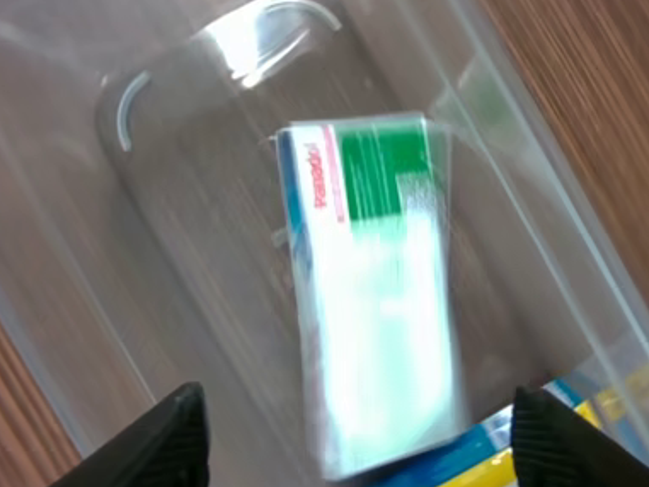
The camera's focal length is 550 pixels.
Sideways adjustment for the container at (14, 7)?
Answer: Left: 14.7 cm
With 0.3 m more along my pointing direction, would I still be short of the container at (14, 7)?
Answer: No
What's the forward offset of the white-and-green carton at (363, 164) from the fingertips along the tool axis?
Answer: Approximately 11.9 cm
